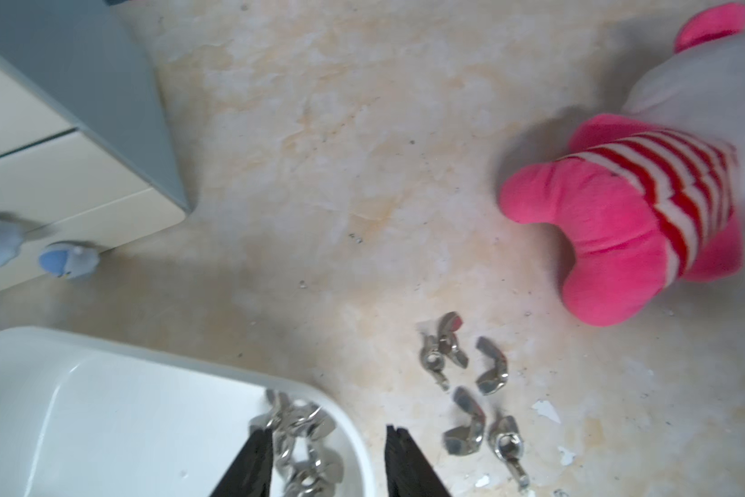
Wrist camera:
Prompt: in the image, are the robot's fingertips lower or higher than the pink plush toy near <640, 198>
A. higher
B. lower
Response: B.

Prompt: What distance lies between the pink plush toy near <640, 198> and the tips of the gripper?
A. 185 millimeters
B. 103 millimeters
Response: A.

